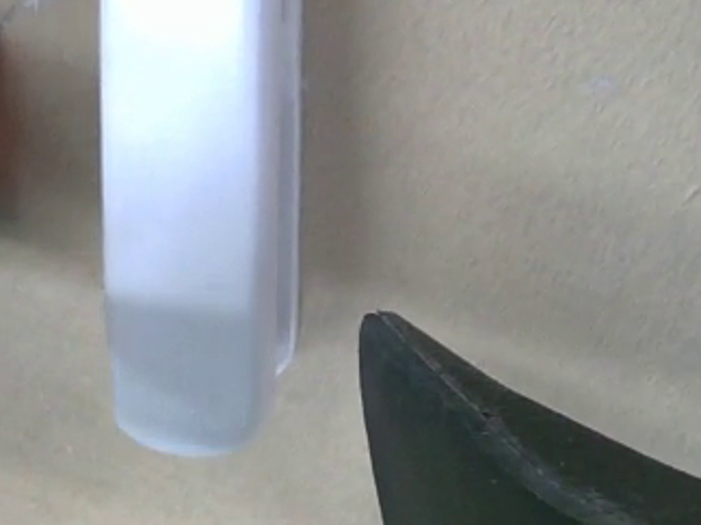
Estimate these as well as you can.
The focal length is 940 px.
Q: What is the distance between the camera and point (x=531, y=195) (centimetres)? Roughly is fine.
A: The camera is 19 cm from point (x=531, y=195).
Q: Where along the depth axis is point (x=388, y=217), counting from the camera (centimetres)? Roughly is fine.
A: Point (x=388, y=217) sits about 19 cm away.
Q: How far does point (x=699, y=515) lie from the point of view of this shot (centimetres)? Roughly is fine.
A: Maybe 8 cm.
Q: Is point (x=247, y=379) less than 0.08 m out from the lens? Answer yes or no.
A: no
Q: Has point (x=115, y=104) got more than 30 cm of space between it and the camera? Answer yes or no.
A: no
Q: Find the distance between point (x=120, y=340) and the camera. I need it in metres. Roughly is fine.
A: The camera is 0.16 m from point (x=120, y=340).
